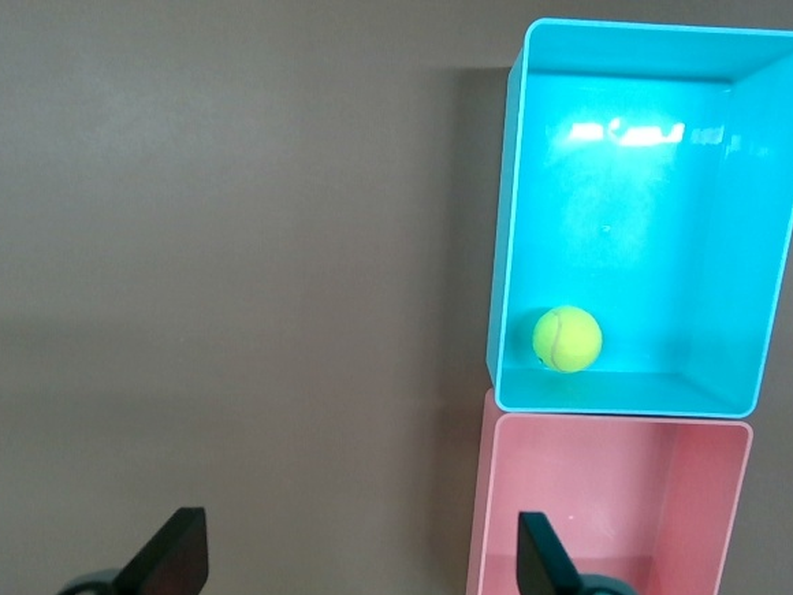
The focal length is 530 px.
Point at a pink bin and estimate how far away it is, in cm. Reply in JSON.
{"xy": [636, 493], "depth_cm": 60.4}
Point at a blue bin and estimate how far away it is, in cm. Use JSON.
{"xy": [658, 140], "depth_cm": 51.9}
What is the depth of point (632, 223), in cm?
53.7
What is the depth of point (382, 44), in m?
0.49
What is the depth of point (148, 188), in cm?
51.7
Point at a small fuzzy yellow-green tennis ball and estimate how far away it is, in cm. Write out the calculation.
Position in the image: (566, 338)
Edges: (532, 339), (600, 339)
Size in pixels = 600 - 532 = 68 px
True size ≈ 6.4 cm
Distance from the camera = focal length * true size / size in pixels = 530 * 6.4 / 68 = 49.9 cm
